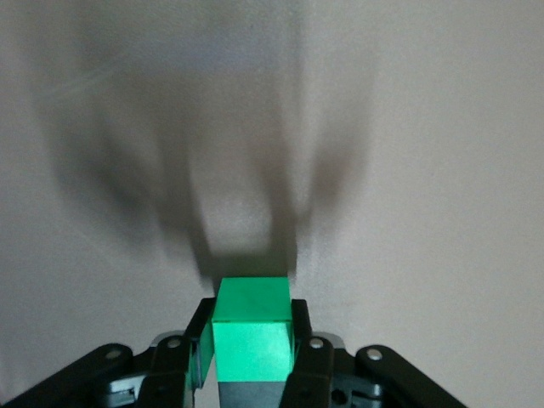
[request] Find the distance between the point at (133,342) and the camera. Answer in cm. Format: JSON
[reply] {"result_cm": 19.4}
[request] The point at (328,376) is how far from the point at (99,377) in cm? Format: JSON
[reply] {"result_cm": 6.9}
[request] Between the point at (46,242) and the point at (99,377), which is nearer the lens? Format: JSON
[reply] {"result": "point at (99,377)"}
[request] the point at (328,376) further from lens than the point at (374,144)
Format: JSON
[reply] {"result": false}
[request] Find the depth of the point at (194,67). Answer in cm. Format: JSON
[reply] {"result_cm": 13.2}
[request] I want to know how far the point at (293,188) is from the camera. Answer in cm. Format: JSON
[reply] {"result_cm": 15.4}
